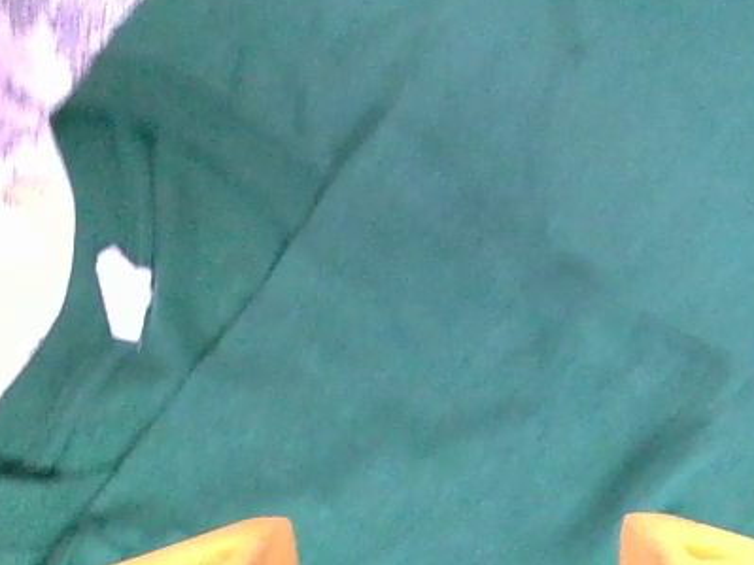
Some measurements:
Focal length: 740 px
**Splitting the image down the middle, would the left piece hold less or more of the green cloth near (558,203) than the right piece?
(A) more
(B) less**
(B)

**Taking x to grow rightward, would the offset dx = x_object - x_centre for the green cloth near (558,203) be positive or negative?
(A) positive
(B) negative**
(A)

